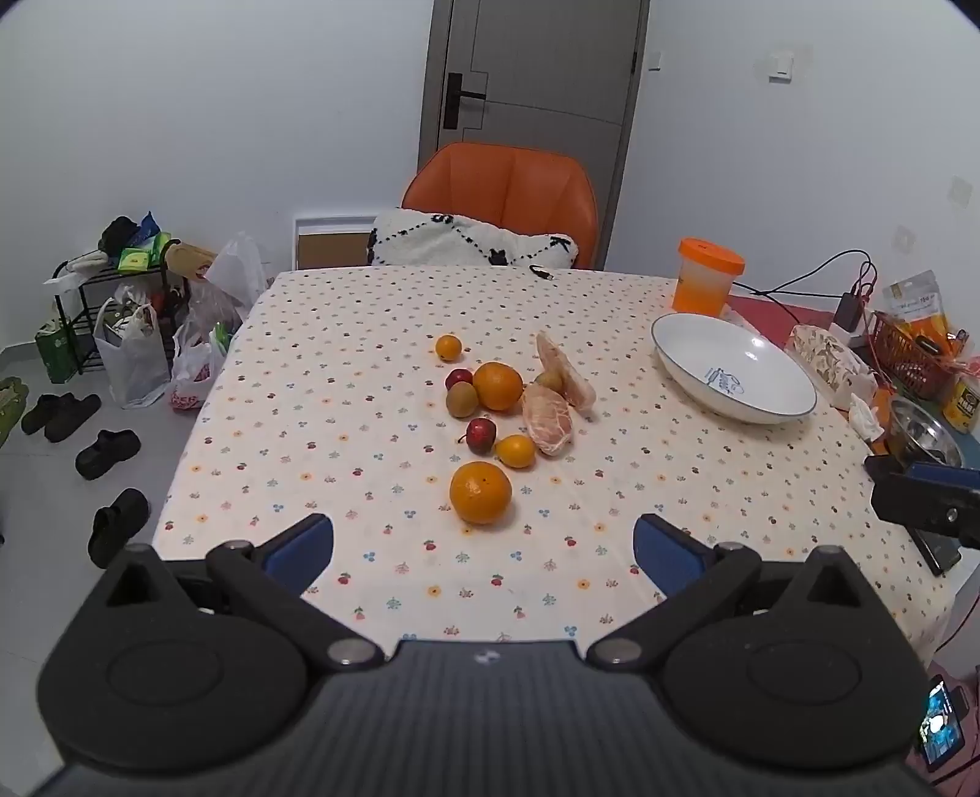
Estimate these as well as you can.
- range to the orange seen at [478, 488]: 0.279 meters.
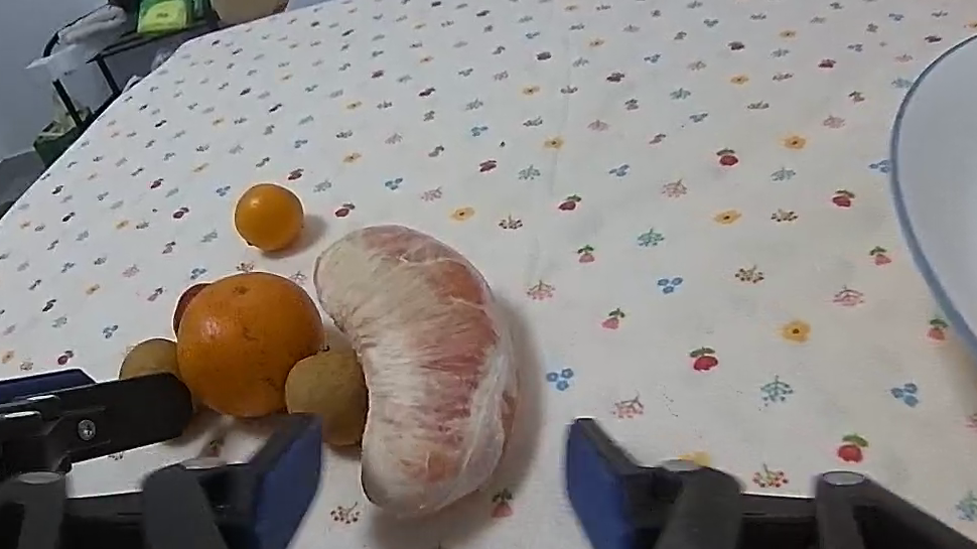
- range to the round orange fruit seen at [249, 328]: 0.197 meters.
